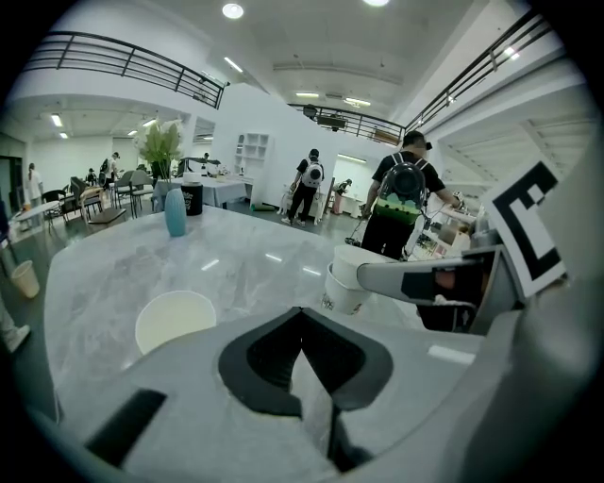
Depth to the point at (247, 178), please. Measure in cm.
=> Maybe 323.7 cm.
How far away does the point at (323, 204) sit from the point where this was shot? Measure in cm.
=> I'd say 336.2 cm.
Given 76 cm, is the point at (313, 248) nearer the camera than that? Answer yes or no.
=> yes
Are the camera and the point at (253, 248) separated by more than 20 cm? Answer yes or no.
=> yes
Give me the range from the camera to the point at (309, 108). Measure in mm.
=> I'd estimate 4076 mm.
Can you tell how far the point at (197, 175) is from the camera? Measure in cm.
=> The point at (197, 175) sits about 43.2 cm away.
